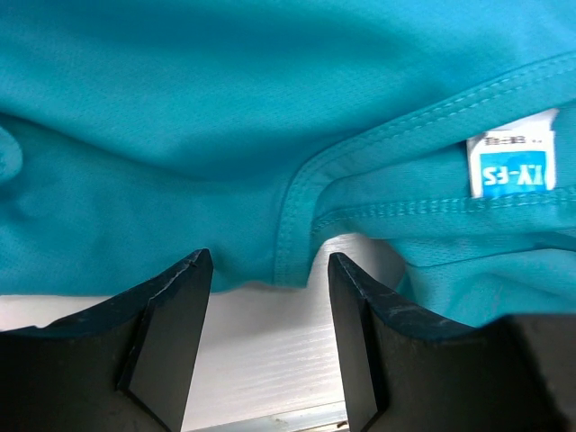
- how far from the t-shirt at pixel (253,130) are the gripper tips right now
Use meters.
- 0.06 m
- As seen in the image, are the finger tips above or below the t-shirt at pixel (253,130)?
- below
